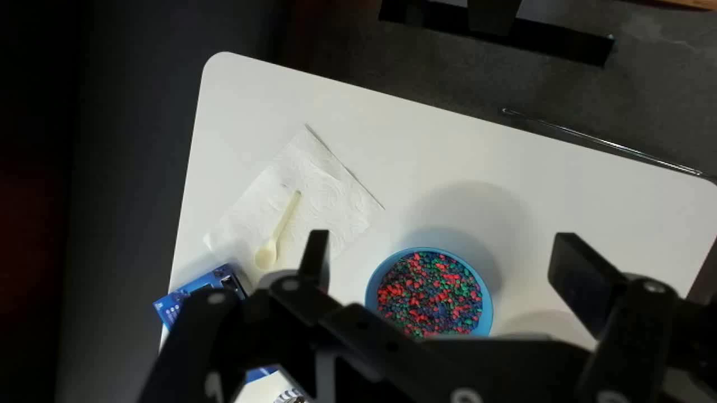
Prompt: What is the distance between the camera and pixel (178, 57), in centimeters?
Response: Somewhere near 92.4 centimeters.

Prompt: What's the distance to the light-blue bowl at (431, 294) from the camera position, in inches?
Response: It's roughly 23.3 inches from the lens.

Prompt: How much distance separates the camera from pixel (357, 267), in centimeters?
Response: It's roughly 65.2 centimeters from the lens.

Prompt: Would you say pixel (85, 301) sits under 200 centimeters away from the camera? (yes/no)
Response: yes

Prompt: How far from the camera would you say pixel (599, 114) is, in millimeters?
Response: I'd say 1168 millimeters.

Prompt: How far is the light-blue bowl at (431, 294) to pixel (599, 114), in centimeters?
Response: Close to 90.1 centimeters.

